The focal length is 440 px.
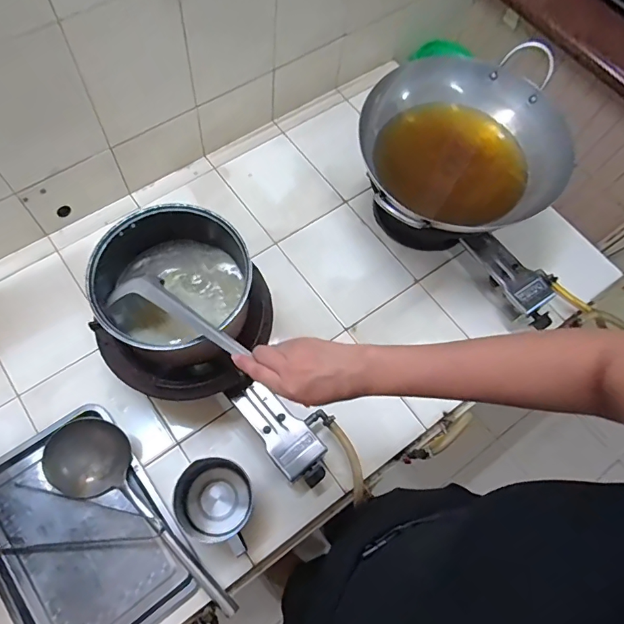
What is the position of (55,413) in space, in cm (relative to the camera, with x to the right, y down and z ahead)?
(-47.8, 19.0, 78.0)

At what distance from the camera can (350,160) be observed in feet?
3.79

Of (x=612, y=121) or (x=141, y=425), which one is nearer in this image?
(x=141, y=425)

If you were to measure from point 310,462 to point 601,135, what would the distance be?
118.5 centimetres

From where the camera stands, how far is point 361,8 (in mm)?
1047

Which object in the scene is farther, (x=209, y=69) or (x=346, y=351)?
(x=209, y=69)

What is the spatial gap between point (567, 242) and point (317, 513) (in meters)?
0.83

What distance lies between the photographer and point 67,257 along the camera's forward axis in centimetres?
90.8

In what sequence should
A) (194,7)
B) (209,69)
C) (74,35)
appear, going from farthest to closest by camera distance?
1. (209,69)
2. (194,7)
3. (74,35)

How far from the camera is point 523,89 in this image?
3.021 feet

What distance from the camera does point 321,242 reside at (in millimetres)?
965

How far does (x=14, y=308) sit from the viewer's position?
33.47 inches

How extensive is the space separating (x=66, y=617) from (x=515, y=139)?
1.19 m

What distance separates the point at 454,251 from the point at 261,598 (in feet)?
3.72

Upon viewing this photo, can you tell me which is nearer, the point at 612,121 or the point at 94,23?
the point at 94,23

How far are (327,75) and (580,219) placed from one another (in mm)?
800

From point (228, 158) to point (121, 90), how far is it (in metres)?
0.30

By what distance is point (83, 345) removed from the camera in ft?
2.82

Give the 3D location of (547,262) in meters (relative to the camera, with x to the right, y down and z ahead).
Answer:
(0.566, -0.116, 1.136)

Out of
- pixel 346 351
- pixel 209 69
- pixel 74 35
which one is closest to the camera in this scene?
pixel 346 351

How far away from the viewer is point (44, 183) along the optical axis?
837 mm

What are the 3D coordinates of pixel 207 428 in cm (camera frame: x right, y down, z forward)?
(-19.7, 21.9, 80.5)

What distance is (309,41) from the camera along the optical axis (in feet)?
3.33
